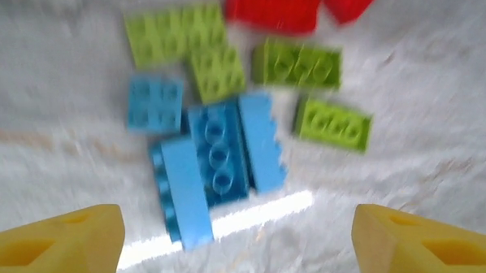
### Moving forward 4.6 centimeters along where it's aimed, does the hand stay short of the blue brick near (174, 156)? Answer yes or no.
Yes.

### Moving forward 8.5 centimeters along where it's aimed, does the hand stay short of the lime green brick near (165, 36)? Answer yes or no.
Yes.

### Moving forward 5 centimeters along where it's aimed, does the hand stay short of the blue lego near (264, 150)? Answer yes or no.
Yes.

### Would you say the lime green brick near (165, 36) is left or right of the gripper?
Left.

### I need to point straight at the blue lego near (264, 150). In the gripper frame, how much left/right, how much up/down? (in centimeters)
1.7 centimeters to the right and 4.3 centimeters down.

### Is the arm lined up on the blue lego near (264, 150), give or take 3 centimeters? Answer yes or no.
No.

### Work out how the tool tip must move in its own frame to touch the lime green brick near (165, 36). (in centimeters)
4.6 centimeters to the left, 2.2 centimeters up and 13.3 centimeters forward.

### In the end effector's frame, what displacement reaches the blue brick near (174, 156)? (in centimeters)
3.6 centimeters to the left, 3.5 centimeters down and 8.2 centimeters forward.

